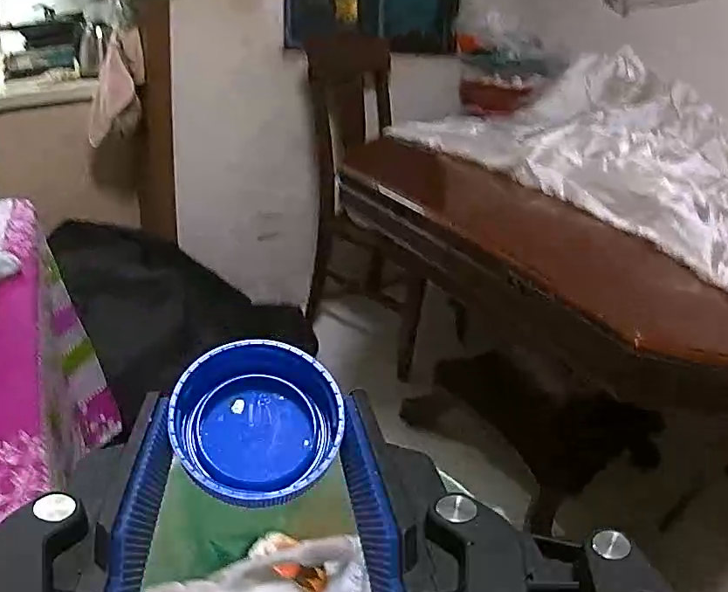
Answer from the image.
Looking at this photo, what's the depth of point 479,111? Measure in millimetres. 1865 mm.
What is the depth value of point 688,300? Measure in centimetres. 58.3 cm.
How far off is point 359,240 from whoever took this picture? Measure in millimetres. 1556 mm.
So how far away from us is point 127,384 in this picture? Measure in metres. 1.207 m.
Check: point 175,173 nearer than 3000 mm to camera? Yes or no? Yes.
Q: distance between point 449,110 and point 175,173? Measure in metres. 1.085 m.
